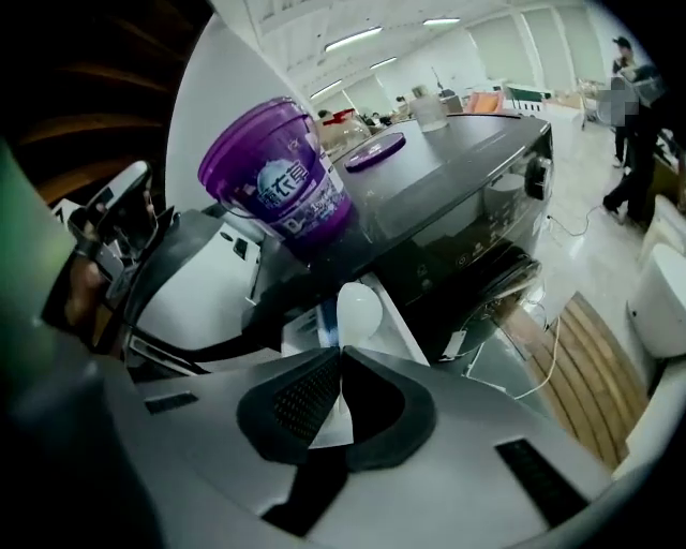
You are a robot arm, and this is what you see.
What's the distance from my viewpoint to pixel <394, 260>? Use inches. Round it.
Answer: That's 6 in.
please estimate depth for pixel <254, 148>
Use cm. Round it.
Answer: I'd say 13 cm.
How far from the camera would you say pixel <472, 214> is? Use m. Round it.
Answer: Around 0.14 m.
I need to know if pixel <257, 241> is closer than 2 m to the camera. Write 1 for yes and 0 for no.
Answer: 1
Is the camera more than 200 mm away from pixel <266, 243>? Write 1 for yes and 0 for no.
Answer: 1
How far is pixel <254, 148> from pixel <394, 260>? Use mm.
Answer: Roughly 180 mm in a straight line.
